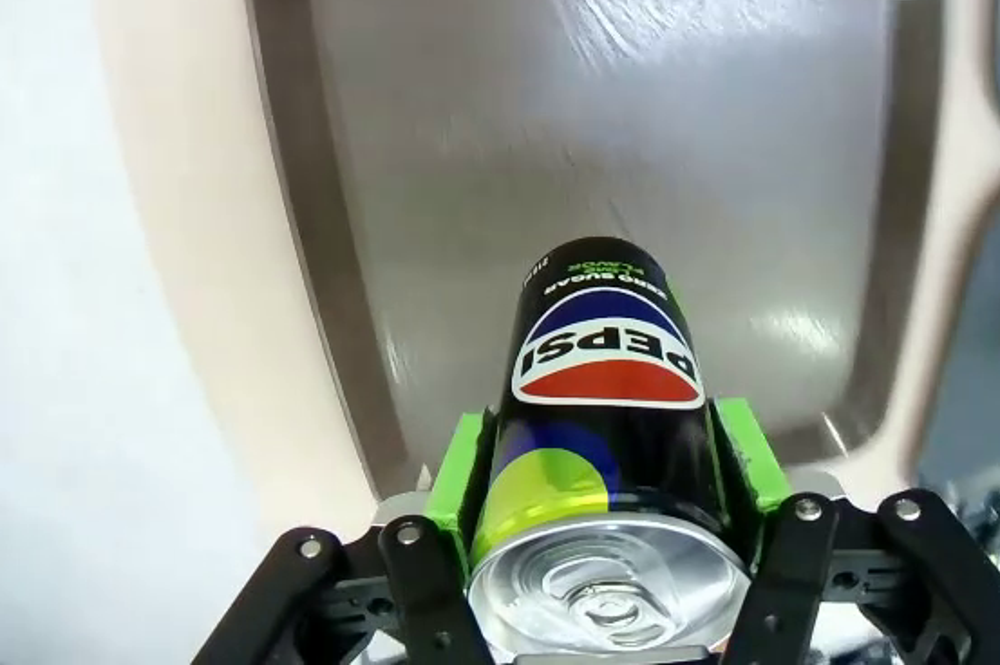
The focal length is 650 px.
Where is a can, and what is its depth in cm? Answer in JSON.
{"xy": [601, 555], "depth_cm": 9.5}
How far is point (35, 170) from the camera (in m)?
0.24
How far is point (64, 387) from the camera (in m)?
0.29
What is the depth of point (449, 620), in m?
0.08
